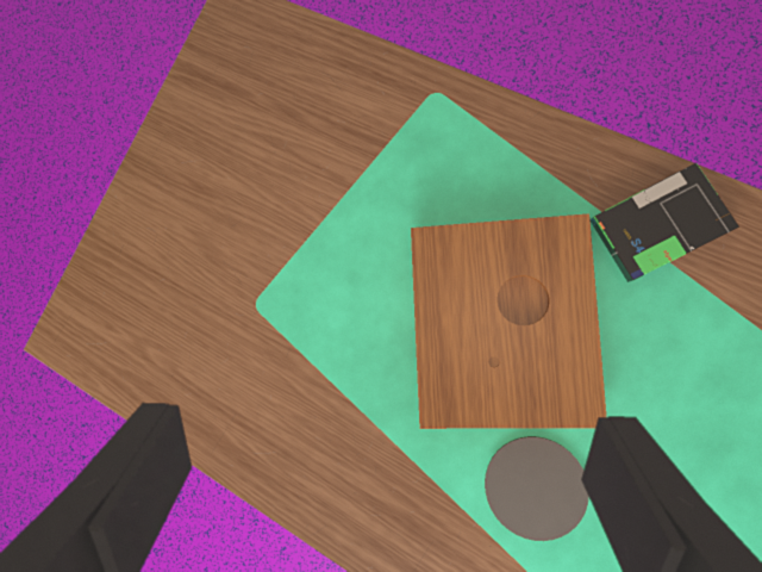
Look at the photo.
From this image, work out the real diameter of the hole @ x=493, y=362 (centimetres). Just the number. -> 1
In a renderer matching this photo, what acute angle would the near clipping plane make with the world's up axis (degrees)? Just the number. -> 78
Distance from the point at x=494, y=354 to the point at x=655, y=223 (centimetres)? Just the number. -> 19
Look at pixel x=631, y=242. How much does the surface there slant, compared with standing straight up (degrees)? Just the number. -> 90
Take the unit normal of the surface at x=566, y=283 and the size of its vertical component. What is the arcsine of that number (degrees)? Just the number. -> 90
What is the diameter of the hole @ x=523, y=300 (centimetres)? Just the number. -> 5
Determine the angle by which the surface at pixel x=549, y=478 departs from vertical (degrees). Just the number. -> 90
